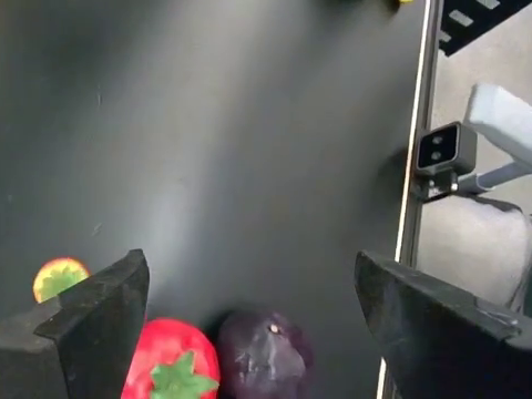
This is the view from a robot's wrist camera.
In the left-right direction, the tomato at (172, 372) is displaced from the claw by 0.038m to the left.
Distance from the fingertips to the purple beet: 0.141m.
The fingertips would draw even with the tomato at (172, 372) after a forward move of 0.059m.
